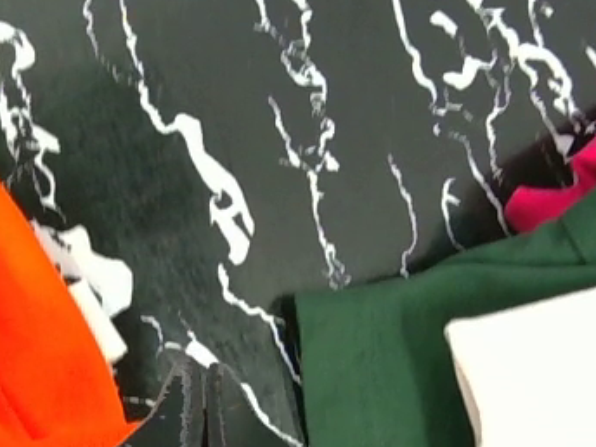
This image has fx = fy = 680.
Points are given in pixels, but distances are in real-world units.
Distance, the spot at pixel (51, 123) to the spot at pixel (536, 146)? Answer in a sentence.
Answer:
distance from the spot at pixel (51, 123) to the spot at pixel (536, 146) is roughly 7.2 in
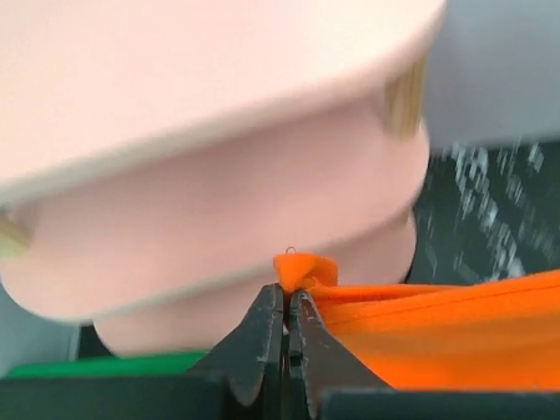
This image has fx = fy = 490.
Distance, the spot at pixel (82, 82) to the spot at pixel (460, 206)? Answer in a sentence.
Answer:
distance from the spot at pixel (82, 82) to the spot at pixel (460, 206) is roughly 18.2 in
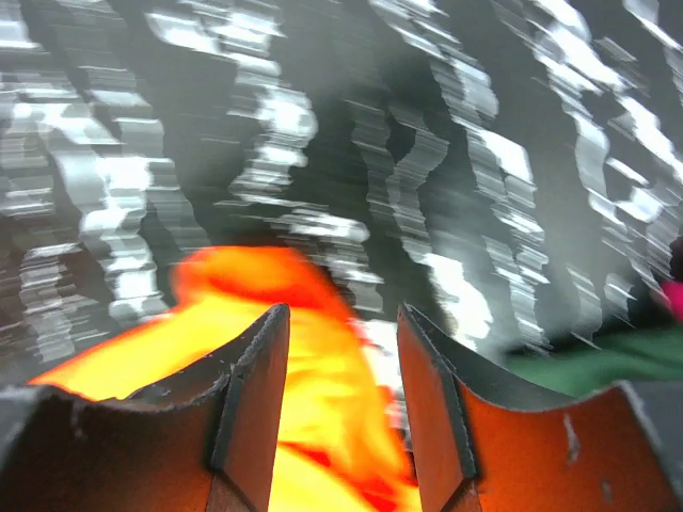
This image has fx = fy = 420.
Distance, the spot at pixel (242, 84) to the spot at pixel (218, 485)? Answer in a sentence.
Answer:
distance from the spot at pixel (242, 84) to the spot at pixel (218, 485) is roughly 8.9 in
